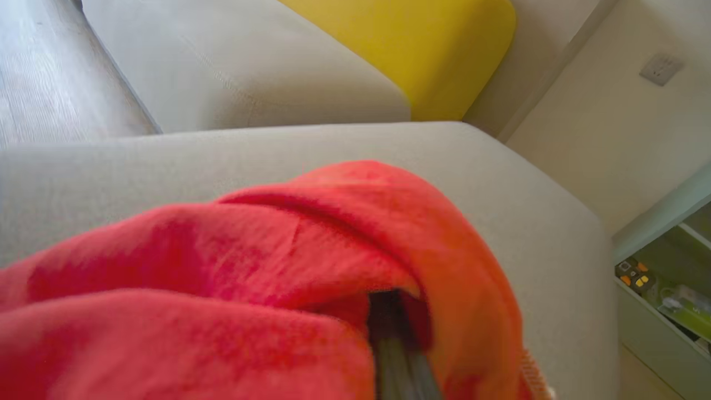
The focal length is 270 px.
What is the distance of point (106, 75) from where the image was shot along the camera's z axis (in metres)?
0.850

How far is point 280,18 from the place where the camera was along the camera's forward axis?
64.7cm

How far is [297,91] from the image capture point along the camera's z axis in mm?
462

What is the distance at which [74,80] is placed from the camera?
2.577 feet

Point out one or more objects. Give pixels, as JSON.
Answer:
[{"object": "seat", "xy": [527, 200]}, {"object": "red garment", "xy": [250, 278]}, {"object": "yellow cushion", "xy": [411, 44]}]

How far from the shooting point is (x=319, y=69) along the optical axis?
1.757 feet

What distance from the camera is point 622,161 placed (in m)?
0.881
